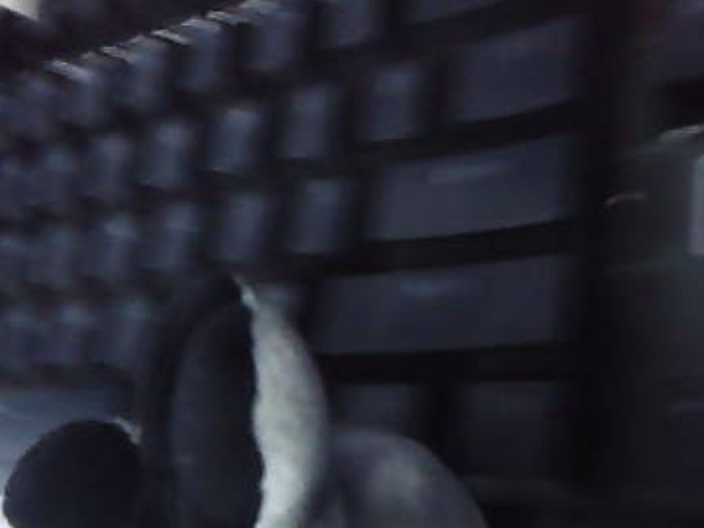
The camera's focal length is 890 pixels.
Comparing how far the spot at pixel (137, 94) and the spot at pixel (648, 413) are from the camera, the farther is the spot at pixel (137, 94).
The camera is separated from the spot at pixel (515, 278) by 135 mm.
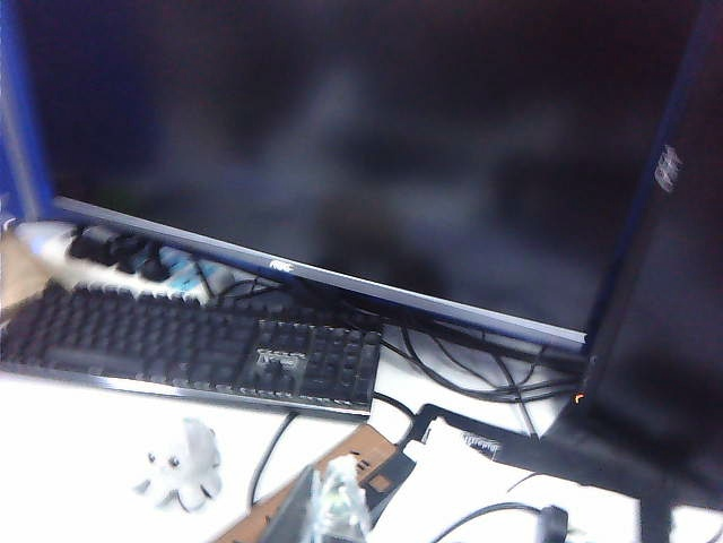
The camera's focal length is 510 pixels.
Comparing how far the spot at pixel (440, 122) and the spot at pixel (37, 343) are from the camera, the farther is the spot at pixel (37, 343).
The camera is separated from the spot at pixel (245, 226) by 546 mm.
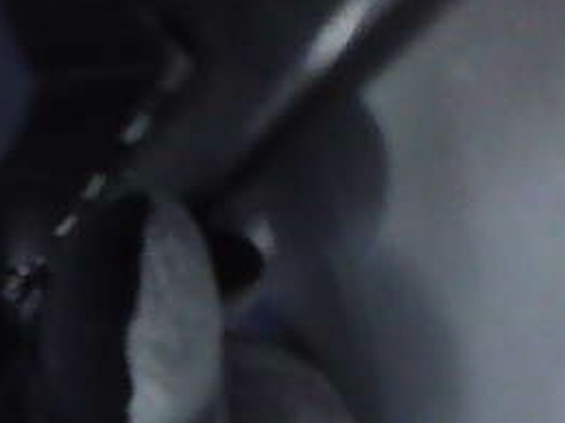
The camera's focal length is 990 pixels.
Comparing how far the spot at pixel (371, 247) and the spot at pixel (221, 419) are from the camera, the farther is the spot at pixel (371, 247).
The camera is separated from the spot at pixel (550, 9) by 93 mm.
